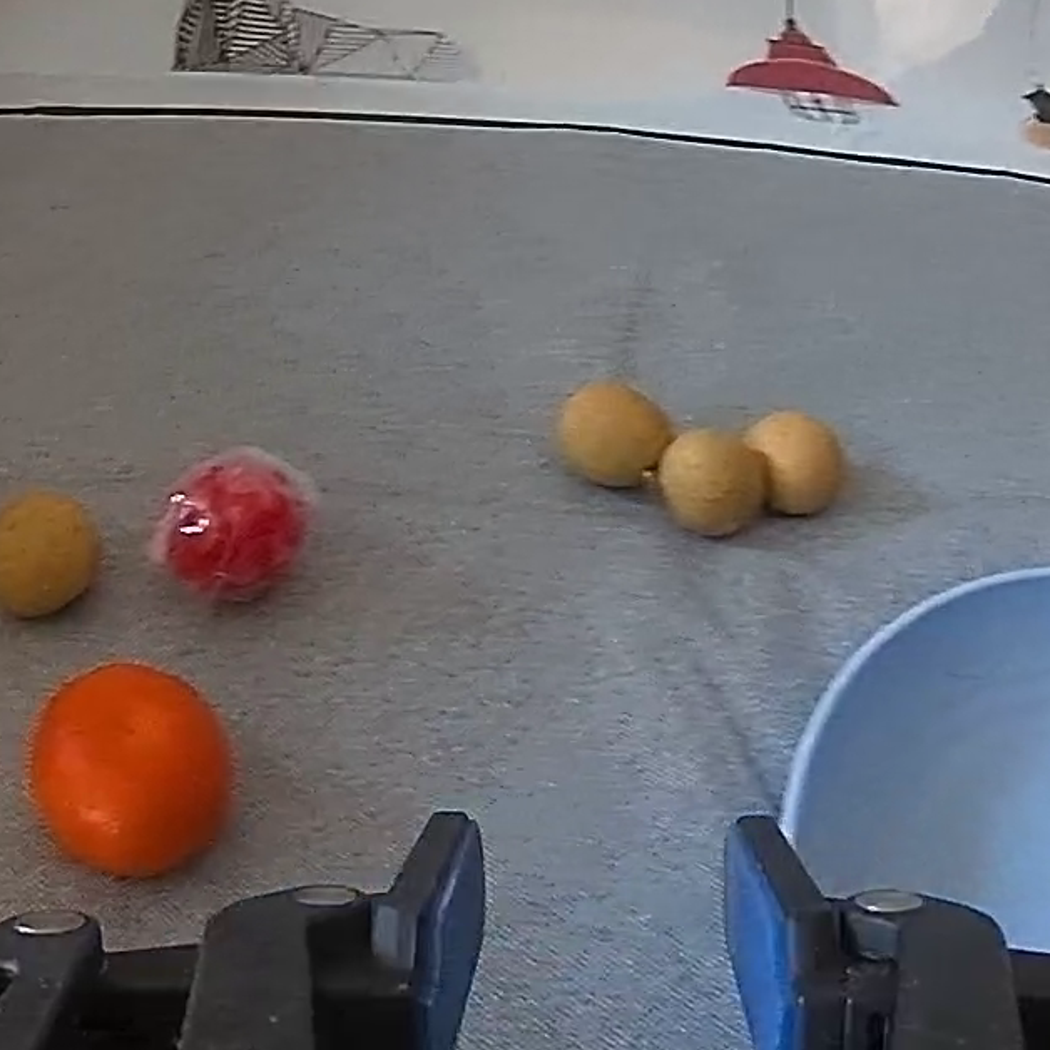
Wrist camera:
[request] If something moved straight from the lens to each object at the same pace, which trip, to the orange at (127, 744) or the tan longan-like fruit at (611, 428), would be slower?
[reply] the tan longan-like fruit
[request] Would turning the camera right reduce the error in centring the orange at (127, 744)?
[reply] no
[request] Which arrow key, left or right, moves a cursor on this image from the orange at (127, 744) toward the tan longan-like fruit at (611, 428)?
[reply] right
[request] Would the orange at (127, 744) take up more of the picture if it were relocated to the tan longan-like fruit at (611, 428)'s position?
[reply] no
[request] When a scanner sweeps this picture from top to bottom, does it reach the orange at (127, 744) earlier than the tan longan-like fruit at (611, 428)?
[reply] no
